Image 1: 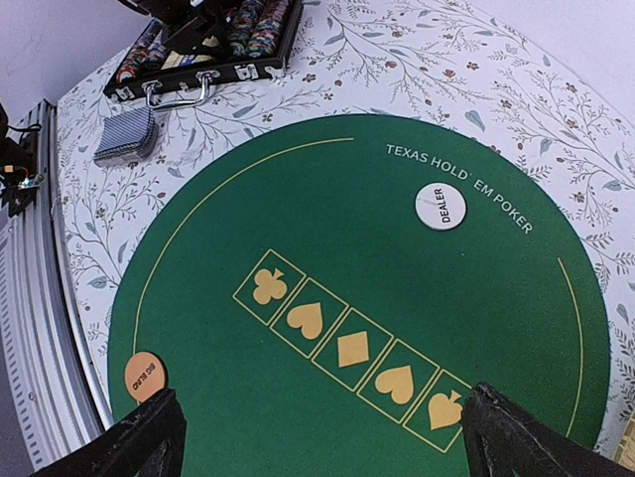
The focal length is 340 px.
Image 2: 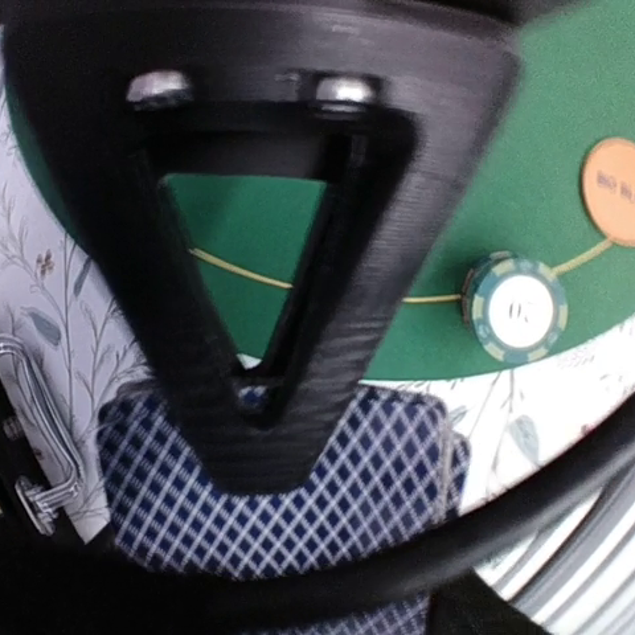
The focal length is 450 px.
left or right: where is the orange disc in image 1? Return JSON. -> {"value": "left"}
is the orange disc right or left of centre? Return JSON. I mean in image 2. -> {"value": "right"}
